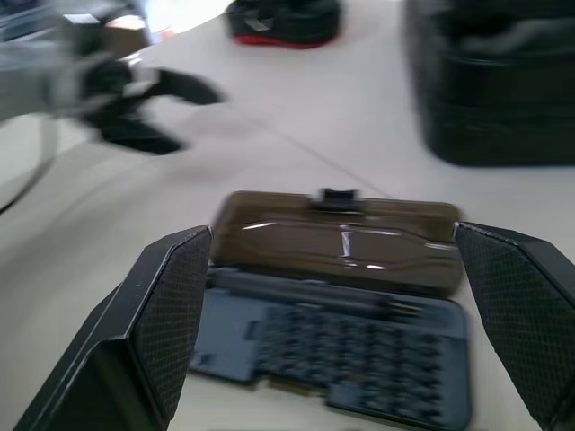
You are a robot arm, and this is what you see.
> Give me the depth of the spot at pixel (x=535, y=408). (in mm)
69
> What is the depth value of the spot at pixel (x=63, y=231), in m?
0.365
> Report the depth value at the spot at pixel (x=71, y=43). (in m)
0.294
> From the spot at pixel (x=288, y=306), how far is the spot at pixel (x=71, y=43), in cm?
28.0
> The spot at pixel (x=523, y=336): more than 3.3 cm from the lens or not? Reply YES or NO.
YES
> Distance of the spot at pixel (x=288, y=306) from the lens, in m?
0.246
